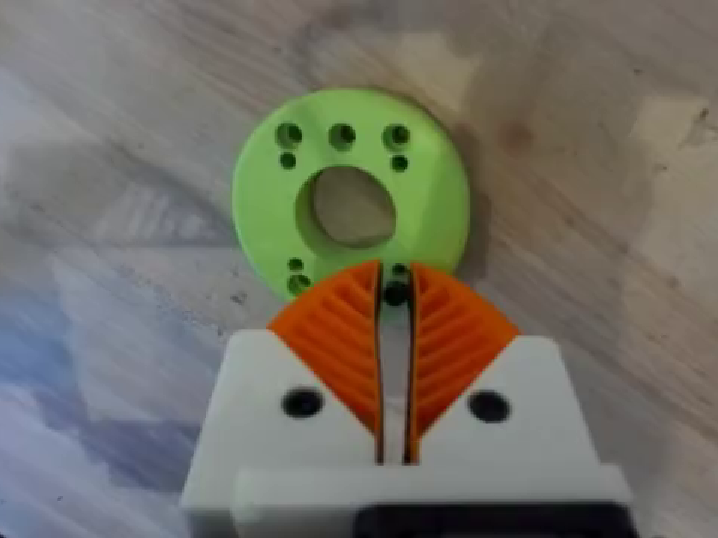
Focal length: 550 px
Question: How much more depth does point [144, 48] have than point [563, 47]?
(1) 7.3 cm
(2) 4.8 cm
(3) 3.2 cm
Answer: 3

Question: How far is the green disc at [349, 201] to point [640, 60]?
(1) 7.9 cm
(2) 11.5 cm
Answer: 2

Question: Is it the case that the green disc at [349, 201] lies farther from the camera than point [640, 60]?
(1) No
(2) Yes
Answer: 2

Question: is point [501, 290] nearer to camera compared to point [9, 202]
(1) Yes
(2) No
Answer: 1

